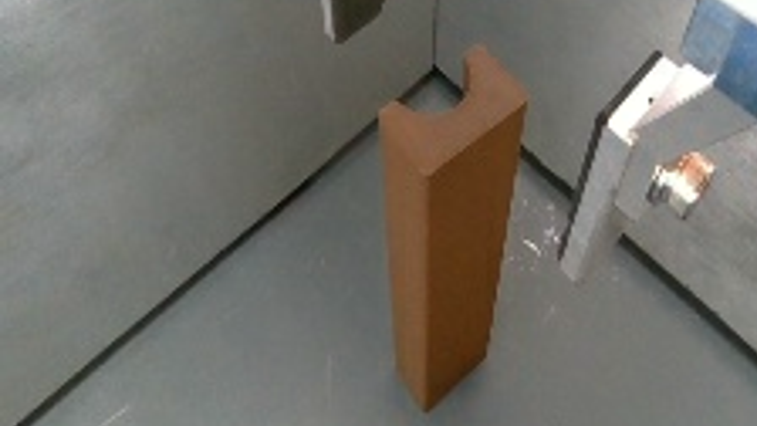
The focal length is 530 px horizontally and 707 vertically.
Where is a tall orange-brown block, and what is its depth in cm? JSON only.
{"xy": [447, 231], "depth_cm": 20.0}
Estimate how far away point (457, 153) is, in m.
0.18
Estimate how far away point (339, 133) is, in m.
0.37
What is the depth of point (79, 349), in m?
0.29
